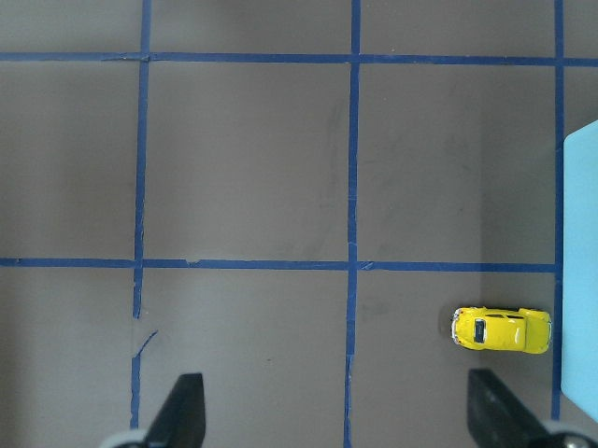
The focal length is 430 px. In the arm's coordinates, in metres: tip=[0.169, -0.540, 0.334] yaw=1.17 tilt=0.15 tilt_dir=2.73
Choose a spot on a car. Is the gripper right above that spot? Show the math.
Car: pixel (478, 329)
Spot straight below the gripper: (312, 290)
Gap right in the picture ≈ 0.178 m
Gap up in the picture ≈ -0.042 m
Picture right, in the arm's axes = (cos(yaw), sin(yaw)) = (cos(1.17), sin(1.17)) = (0.390, 0.921)
Picture up, in the arm's axes = (-sin(yaw), cos(yaw)) = (-0.921, 0.390)
Move = gap right * picture right + gap up * picture up = 0.178 * (0.390, 0.921) + (-0.042) * (-0.921, 0.390) = (0.108, 0.148) m
New position = tip + move = (0.169, -0.540) + (0.108, 0.148) = (0.277, -0.392) m
Length of the move = sqrt(0.108^2 + 0.148^2) = 0.183 m
Lined up (within 0.02 m)? 0.183 >= 0.02, so no
